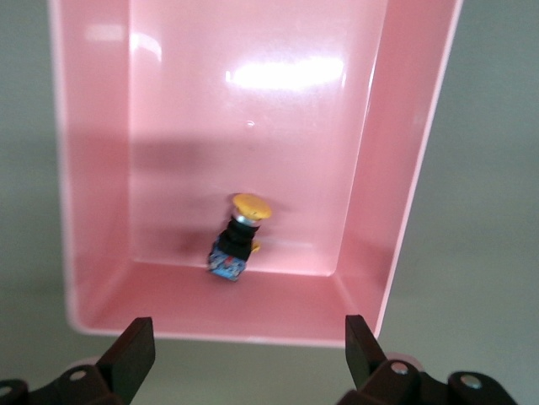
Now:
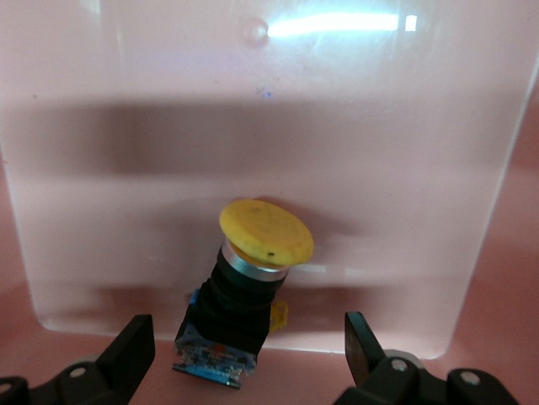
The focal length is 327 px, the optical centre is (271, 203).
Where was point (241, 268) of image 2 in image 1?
[241, 221]
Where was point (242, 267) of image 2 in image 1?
[242, 220]
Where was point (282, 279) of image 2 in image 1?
[258, 227]
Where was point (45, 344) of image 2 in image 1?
[136, 264]
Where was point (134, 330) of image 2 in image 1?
on the gripper
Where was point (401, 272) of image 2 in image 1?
[311, 230]
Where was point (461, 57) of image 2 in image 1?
[331, 138]
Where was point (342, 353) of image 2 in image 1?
[285, 272]
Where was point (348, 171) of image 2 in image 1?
[286, 182]
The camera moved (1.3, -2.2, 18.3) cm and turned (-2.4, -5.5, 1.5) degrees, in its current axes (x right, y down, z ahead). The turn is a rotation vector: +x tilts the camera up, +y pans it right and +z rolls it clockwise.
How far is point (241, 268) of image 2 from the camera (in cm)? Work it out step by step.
Same point in image 1: (241, 221)
Lens distortion: small
Without the rotation = (241, 221) rotated by (2.4, 5.5, -1.5) degrees = (273, 208)
Disparity in y = 208 - 268 = -60 px
Pixels from centre = 208 - 203 = 5 px
Depth = (focal length * move down - pixels from centre * move ahead) / disparity = (327 * (-2.2) - 5 * 18.3) / (-60) = (-719.4 - 91.5) / (-60) = -810.9 / (-60) = 13.5 cm
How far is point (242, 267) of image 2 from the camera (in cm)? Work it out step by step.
Same point in image 1: (242, 220)
Lens distortion: small
Without the rotation = (242, 220) rotated by (2.4, 5.5, -1.5) degrees = (274, 207)
Disparity in y = 207 - 267 = -60 px
Pixels from centre = 207 - 203 = 4 px
Depth = (focal length * move down - pixels from centre * move ahead) / disparity = (327 * (-2.2) - 4 * 18.3) / (-60) = (-719.4 - 73.2) / (-60) = -792.6 / (-60) = 13.2 cm
